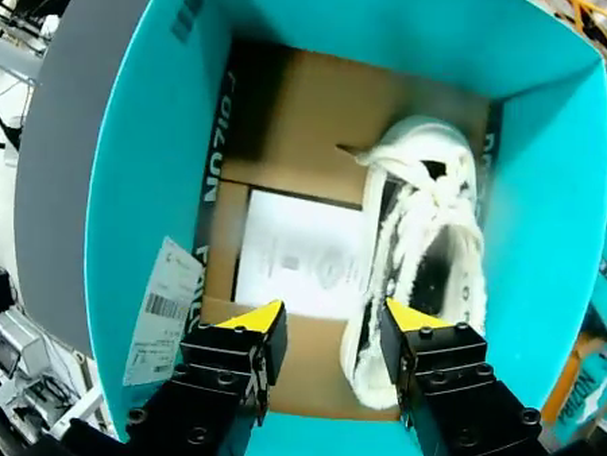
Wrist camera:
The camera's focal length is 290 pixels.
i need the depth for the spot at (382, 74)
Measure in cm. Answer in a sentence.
The spot at (382, 74) is at a depth of 23.6 cm.
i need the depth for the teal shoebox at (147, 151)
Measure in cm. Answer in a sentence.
The teal shoebox at (147, 151) is at a depth of 14.1 cm.
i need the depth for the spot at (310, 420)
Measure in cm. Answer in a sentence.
The spot at (310, 420) is at a depth of 27.8 cm.
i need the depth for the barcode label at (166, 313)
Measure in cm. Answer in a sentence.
The barcode label at (166, 313) is at a depth of 19.3 cm.
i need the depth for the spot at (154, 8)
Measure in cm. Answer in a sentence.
The spot at (154, 8) is at a depth of 9.9 cm.
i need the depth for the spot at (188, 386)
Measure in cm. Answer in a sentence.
The spot at (188, 386) is at a depth of 7.0 cm.
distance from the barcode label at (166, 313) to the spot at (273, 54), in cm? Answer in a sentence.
The distance separating the barcode label at (166, 313) and the spot at (273, 54) is roughly 24.5 cm.
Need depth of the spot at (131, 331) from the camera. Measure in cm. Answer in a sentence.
The photo places the spot at (131, 331) at a depth of 15.0 cm.
